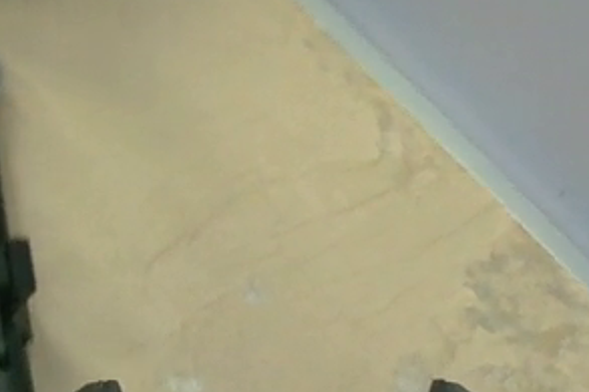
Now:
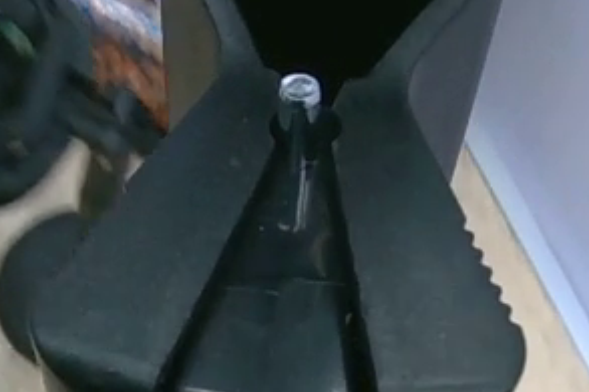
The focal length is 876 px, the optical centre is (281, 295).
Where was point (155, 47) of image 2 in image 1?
out of view
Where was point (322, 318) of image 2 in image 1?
on the gripper
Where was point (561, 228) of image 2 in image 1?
out of view
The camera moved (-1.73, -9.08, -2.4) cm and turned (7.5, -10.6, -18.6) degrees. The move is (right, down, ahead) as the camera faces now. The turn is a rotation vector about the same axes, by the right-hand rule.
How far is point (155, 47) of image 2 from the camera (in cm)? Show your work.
In image 1: out of view, so can't triangulate
Depth by eye ≈ 56.9 cm
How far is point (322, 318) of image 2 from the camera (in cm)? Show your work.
In image 1: it moves with the camera, so can't triangulate
Depth by eye ≈ 7.2 cm
